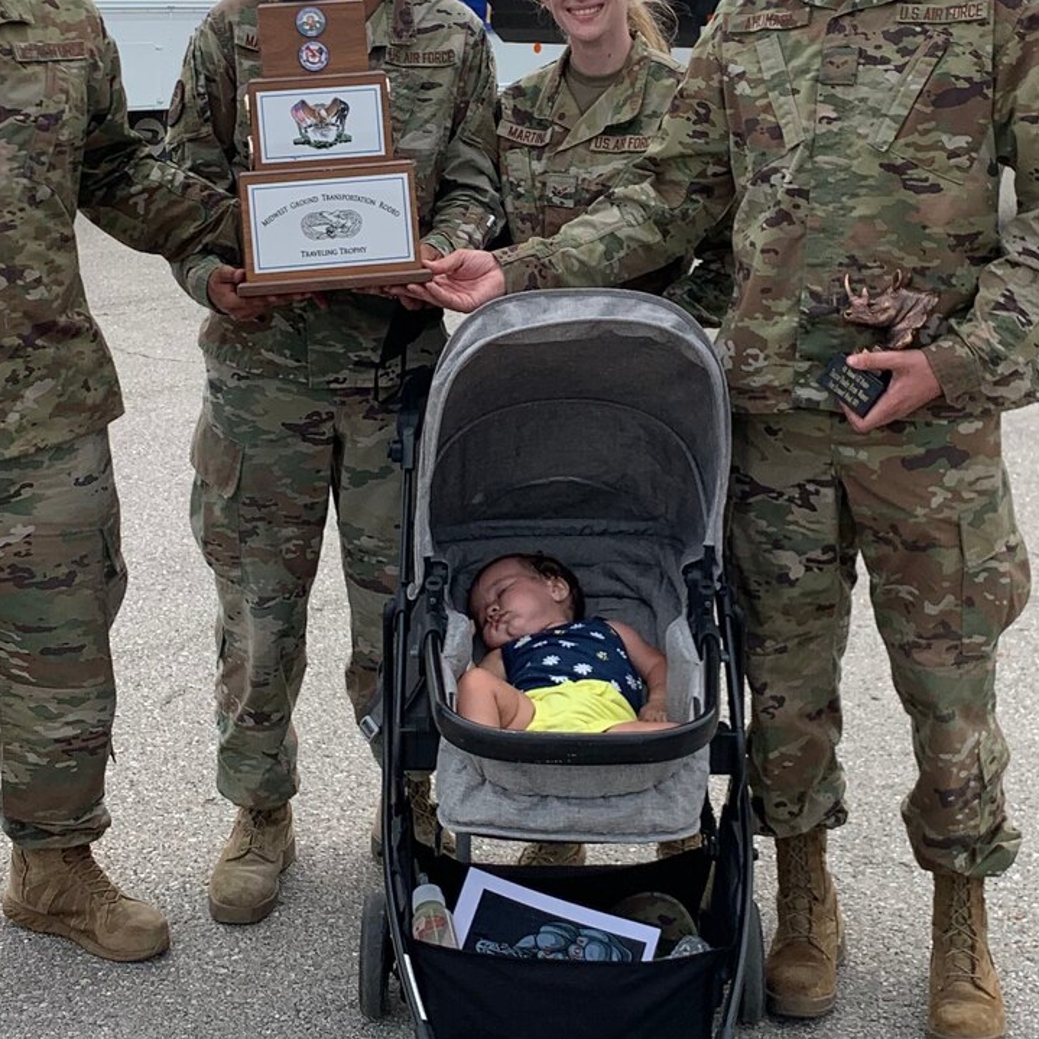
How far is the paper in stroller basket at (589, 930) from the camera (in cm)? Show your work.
Edges: (453, 908), (706, 946)
Real size: about 38.1 cm
Size in pixels = sqrt((706 - 453)^2 + (946 - 908)^2) = 256 px
Focal length: about 2000 px
Depth = focal length * real size / size in pixels = 2000 * 38.1 / 256 = 297.7 cm
